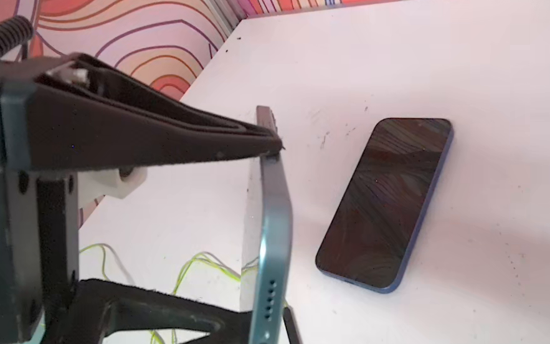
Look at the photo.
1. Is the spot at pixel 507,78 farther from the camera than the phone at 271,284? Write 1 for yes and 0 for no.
1
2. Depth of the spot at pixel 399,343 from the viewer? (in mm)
Depth: 268 mm.
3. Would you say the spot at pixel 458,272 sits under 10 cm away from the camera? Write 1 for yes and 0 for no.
0
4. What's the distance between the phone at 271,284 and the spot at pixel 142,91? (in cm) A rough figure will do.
Around 9 cm.
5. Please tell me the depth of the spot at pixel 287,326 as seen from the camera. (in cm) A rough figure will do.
Somewhere near 31 cm.
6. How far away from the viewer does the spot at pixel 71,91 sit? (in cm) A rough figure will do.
The depth is 12 cm.
